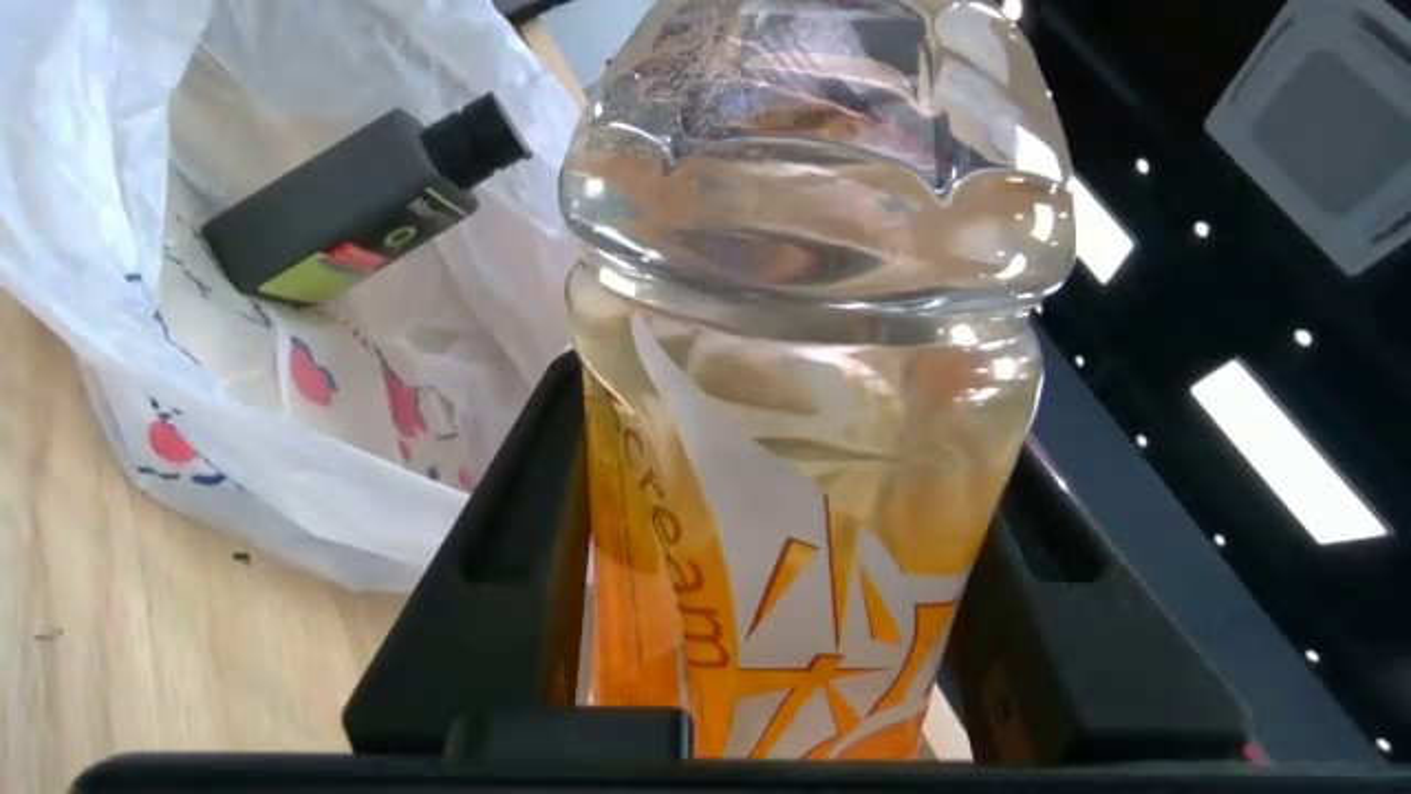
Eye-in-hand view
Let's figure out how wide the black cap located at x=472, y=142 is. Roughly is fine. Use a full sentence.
A grasp on the black cap located at x=472, y=142 requires a jaw opening of about 3cm.
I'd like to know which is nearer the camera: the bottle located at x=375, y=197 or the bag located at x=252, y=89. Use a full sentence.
Comparing the bottle located at x=375, y=197 and the bag located at x=252, y=89, the smaller distance from the camera belongs to the bottle.
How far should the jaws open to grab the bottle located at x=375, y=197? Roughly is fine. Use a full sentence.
The bottle located at x=375, y=197 measures 5cm across.
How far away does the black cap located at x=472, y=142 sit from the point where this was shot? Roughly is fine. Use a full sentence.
The distance between the lens and the black cap located at x=472, y=142 is 29cm.
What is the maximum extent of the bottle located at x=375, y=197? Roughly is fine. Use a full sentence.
Physically, the bottle located at x=375, y=197 is about 12cm in length.
